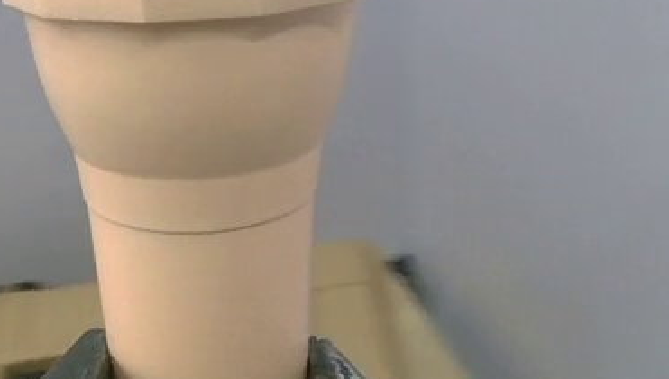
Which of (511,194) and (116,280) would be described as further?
(511,194)

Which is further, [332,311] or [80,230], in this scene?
[80,230]

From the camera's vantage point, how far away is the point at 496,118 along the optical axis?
65.4cm

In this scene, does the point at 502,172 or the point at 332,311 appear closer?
the point at 332,311

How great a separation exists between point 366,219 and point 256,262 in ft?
2.503

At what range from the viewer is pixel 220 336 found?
106 millimetres

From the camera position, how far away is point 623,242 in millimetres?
543

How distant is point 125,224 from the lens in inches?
3.91

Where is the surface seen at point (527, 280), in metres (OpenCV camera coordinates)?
(0.159, 0.078, 0.685)

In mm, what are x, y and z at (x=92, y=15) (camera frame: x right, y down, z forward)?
(-25, -18, 81)

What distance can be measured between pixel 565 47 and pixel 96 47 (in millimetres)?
493

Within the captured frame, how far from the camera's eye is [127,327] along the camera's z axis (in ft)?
0.355

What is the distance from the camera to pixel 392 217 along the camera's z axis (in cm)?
87.6

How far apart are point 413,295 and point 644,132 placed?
19.20 inches

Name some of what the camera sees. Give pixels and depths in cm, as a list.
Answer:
- microphone (201, 175): 9.4 cm

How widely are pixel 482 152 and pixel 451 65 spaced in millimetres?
78

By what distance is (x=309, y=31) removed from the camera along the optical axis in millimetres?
90

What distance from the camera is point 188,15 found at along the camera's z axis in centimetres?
8.1
